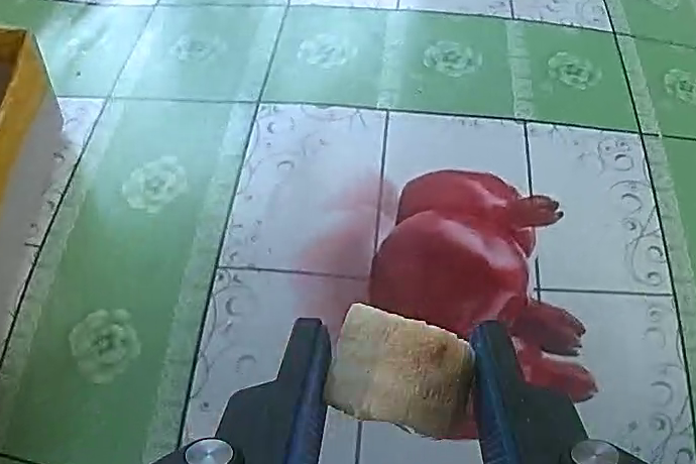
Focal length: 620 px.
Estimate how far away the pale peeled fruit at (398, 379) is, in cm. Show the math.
Physical size ≈ 1.9 cm
Edge pixels: (386, 421), (417, 321)
Apparent size = √((417 − 386)² + (421 − 321)²) = 105 px
Depth = focal length × physical size ÷ apparent size = 620 × 1.9 ÷ 105 = 11.2 cm
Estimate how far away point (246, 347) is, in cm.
16.5
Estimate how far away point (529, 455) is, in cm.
7.8
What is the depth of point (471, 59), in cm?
24.1
